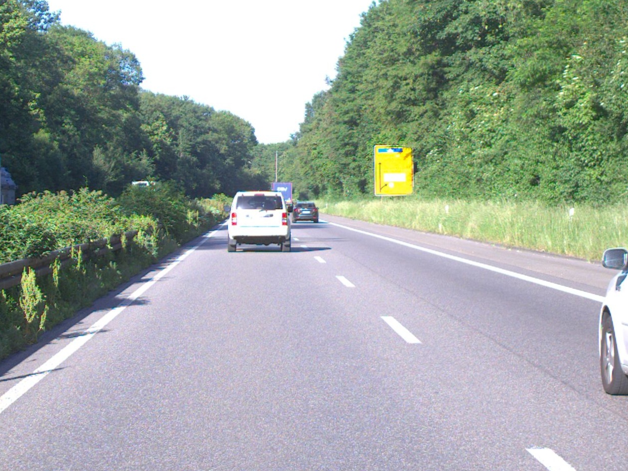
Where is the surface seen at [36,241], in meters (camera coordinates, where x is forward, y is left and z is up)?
(21.95, 3.53, -0.08)

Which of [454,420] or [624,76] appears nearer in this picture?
[454,420]

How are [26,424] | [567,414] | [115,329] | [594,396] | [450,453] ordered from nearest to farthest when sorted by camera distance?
[450,453] → [26,424] → [567,414] → [594,396] → [115,329]

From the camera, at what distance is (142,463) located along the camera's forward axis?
9910 mm

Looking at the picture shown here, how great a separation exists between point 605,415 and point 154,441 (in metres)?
3.39

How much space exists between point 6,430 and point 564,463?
3628 millimetres

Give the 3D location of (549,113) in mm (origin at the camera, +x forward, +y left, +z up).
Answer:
(73450, -9962, 5139)

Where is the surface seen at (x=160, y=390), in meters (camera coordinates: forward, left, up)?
(13.65, 1.21, -1.22)

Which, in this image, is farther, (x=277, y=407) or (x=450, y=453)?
(x=277, y=407)

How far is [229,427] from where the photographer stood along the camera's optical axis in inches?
452

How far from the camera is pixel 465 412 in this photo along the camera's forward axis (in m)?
12.4

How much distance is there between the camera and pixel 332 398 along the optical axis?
43.3 ft

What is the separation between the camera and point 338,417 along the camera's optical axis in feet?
39.4

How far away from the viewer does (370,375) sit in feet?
48.8

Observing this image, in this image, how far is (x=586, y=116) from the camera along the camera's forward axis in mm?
59470

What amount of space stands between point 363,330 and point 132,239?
17.7 m

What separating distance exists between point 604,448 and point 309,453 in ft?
6.00

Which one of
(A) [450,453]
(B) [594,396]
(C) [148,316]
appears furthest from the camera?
(C) [148,316]

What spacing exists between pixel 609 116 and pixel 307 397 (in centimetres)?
4813

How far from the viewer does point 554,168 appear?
7258cm

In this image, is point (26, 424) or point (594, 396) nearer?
point (26, 424)

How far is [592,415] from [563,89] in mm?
50588

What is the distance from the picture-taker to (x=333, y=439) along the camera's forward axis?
35.9 ft
